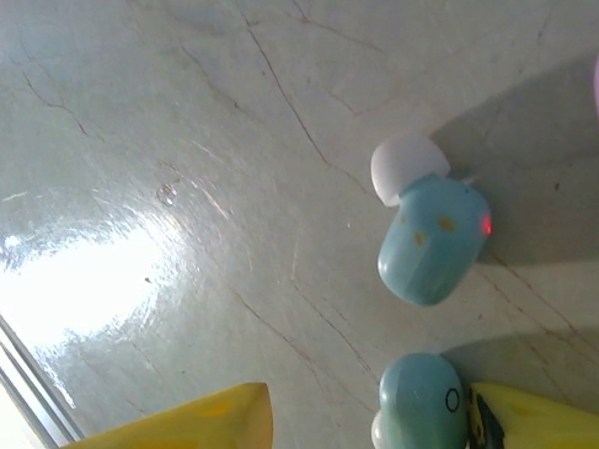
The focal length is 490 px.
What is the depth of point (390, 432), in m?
0.089
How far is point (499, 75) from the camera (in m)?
0.071
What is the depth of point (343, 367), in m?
0.110
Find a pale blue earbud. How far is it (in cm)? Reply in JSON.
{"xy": [418, 411], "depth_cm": 8.6}
